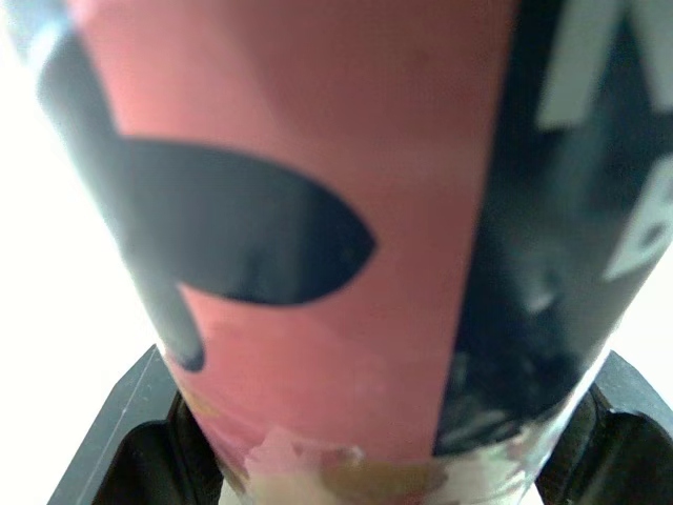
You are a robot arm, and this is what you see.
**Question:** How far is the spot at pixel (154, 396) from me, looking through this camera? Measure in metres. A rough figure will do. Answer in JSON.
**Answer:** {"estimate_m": 0.06}

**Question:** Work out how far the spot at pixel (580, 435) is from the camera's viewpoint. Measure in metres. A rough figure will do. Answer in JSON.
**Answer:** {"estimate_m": 0.06}

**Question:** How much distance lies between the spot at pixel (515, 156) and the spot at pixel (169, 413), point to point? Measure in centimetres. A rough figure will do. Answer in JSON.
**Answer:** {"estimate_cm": 6}

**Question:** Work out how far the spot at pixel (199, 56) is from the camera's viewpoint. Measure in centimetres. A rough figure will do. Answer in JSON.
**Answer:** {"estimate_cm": 3}

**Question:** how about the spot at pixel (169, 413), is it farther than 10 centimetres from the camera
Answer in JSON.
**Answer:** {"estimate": false}

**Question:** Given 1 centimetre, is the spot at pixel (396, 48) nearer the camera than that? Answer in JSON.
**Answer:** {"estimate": false}

